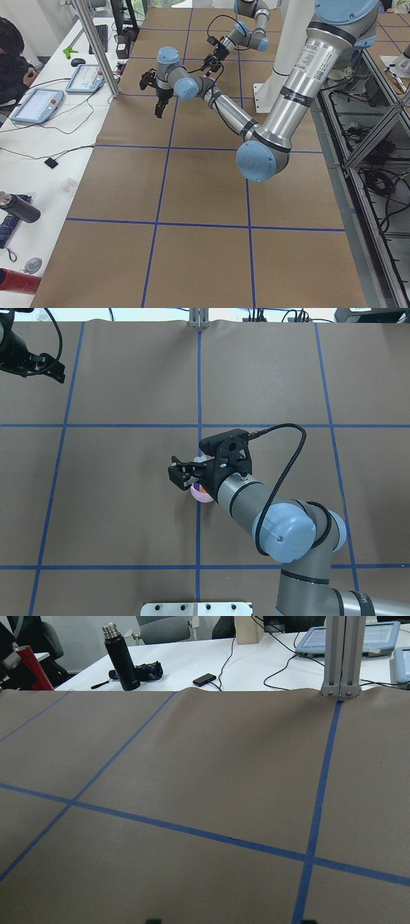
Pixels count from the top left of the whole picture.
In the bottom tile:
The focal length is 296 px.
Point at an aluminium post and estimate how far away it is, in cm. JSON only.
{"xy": [342, 654], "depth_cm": 53.2}
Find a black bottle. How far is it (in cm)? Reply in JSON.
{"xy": [120, 655], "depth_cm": 104.9}
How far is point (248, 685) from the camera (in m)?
0.95
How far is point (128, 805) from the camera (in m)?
0.49
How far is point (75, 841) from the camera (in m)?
0.45
